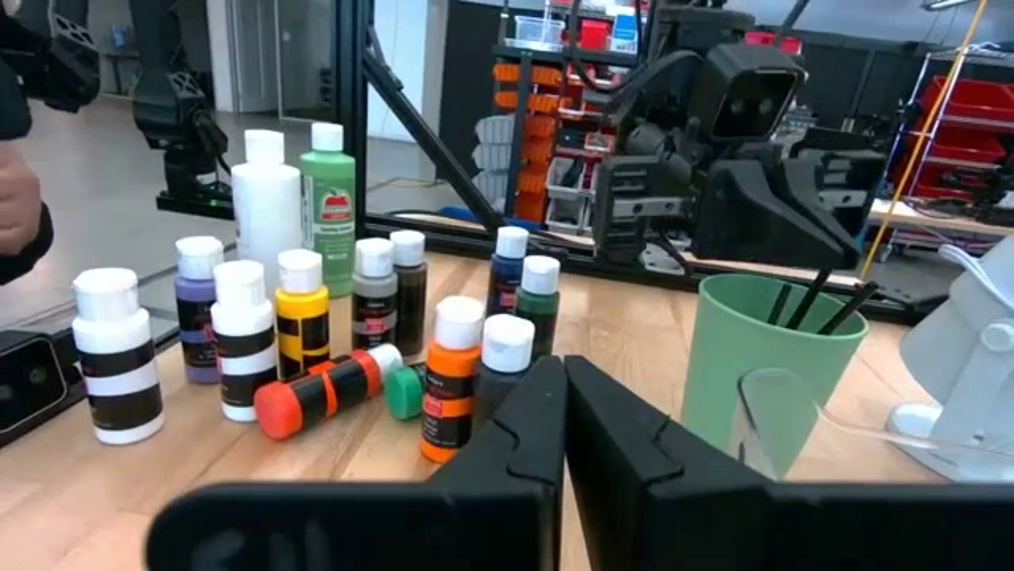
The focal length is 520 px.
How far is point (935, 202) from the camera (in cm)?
169.3
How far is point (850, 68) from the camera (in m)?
2.880
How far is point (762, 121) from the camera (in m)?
0.306
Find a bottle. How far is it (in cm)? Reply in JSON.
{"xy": [328, 165], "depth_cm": 45.6}
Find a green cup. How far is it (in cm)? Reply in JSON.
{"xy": [740, 346], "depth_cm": 26.2}
